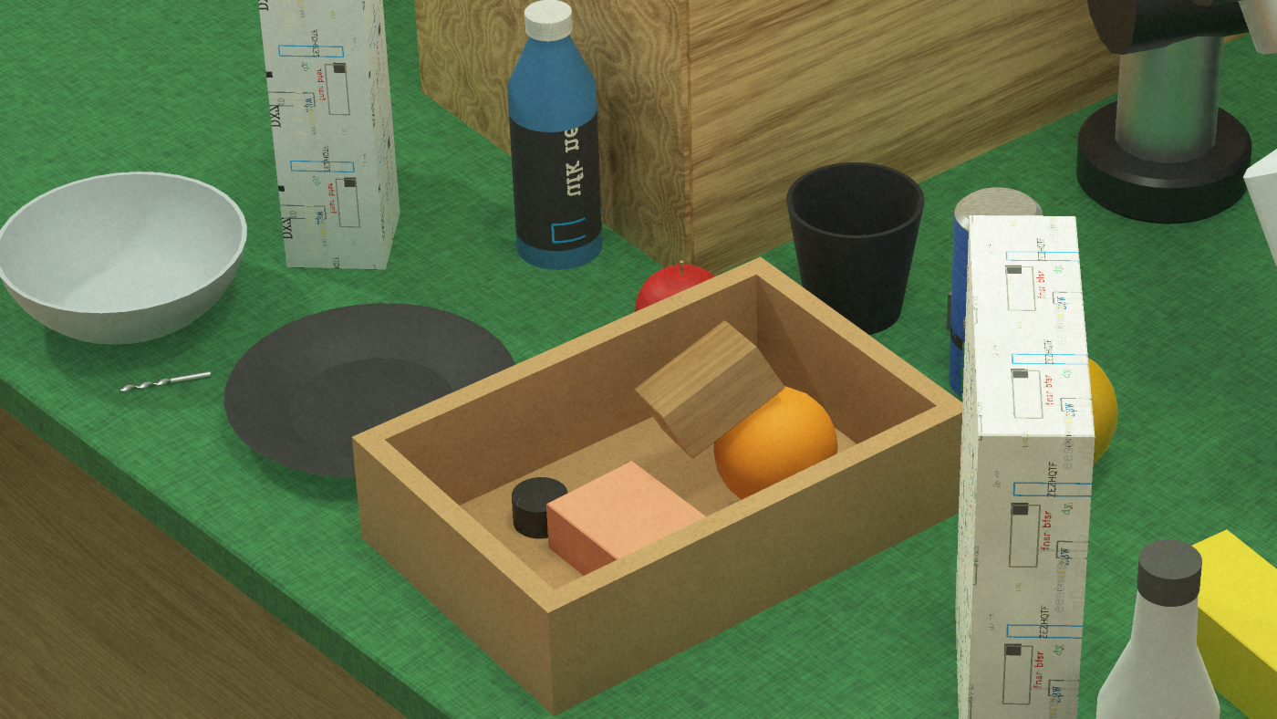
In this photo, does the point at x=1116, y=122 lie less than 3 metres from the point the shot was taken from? yep
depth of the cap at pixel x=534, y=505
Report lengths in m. 2.01 metres
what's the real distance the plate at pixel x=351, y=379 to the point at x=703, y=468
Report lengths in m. 0.24 metres
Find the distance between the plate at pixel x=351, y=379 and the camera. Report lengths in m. 2.15 metres
